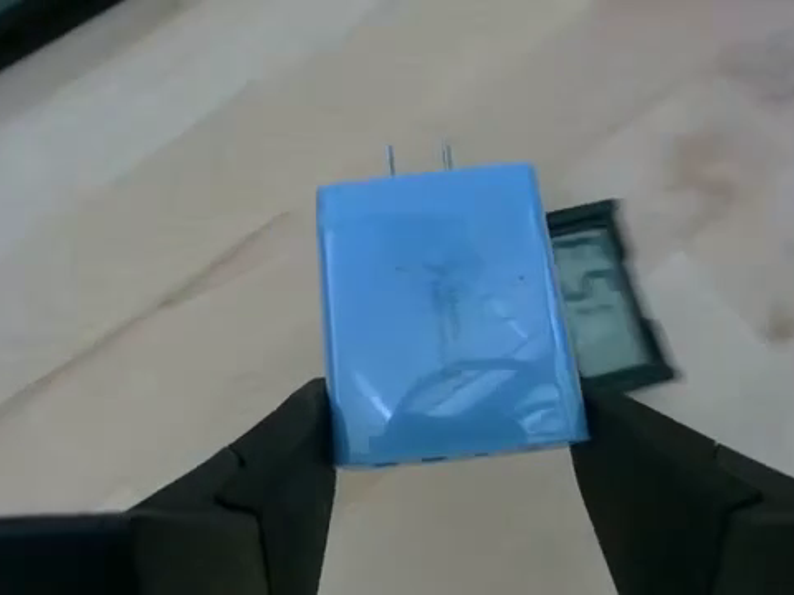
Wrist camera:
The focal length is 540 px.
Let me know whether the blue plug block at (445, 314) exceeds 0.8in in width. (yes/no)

yes

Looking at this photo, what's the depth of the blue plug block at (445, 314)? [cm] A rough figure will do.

10cm

